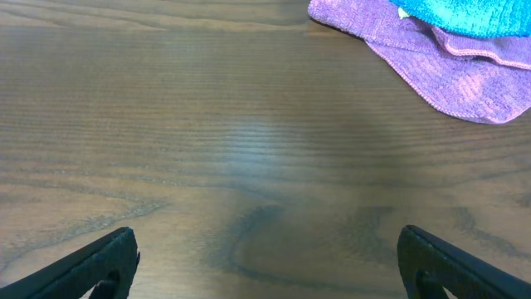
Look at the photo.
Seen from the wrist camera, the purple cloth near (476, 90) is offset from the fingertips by 19.3 cm right.
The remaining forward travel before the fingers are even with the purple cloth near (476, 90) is 17.2 cm.
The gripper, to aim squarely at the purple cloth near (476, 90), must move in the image up.
